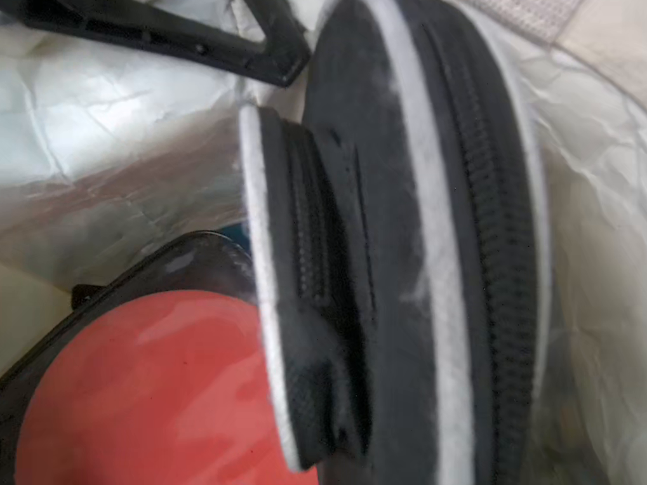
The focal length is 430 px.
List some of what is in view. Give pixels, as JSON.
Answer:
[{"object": "black paddle cover", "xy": [407, 296]}]

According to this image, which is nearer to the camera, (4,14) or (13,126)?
(4,14)

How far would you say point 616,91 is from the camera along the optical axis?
0.121 metres

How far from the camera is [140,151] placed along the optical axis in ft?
0.571

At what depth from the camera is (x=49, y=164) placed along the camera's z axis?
0.171 m

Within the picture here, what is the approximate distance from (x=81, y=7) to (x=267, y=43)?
5.4 centimetres

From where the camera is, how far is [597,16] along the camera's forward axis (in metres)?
0.118

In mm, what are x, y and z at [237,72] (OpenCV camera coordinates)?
(-29, -54, 154)

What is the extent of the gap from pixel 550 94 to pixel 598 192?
3.3cm

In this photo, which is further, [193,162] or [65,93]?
[193,162]

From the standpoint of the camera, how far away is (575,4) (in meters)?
0.119

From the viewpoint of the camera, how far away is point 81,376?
0.216 metres

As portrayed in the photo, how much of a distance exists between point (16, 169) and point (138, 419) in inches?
4.61

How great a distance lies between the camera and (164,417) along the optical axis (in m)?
0.213

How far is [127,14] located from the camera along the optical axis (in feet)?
0.434

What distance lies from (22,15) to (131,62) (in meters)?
0.039

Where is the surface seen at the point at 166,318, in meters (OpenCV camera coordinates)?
(-0.081, 0.038, 0.227)

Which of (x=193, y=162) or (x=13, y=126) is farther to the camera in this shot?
(x=193, y=162)
